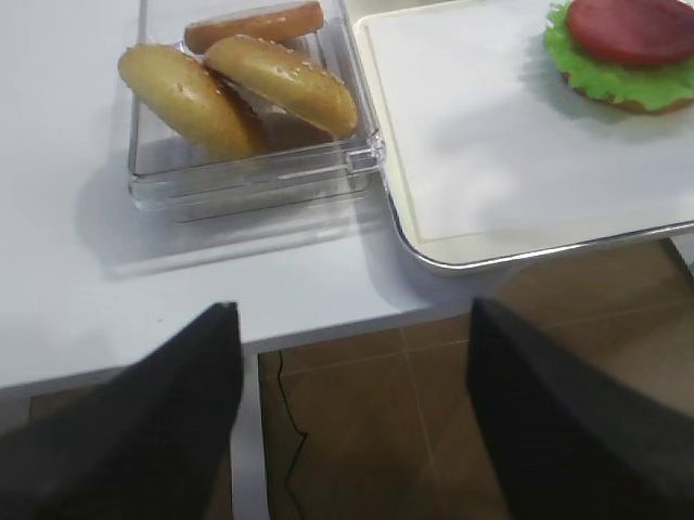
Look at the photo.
The bun box @ (255, 163) lies at roughly 0.28 metres from the camera.
The real-world distance between the point at (139, 55) and the bun box @ (255, 163) is approximately 0.08 metres.
Comparing how far the point at (139, 55) and the point at (272, 36) are from the camera, the nearer is the point at (139, 55).
Of the point at (215, 431) and the point at (343, 174), the camera is closer to the point at (215, 431).
The point at (269, 237) and the point at (343, 174) sit about 0.06 metres from each other.
The range from the camera to the point at (503, 332) is 0.10 metres.
From the lens, the point at (240, 113) is about 0.29 metres away.
The depth of the point at (269, 237) is 0.31 metres.
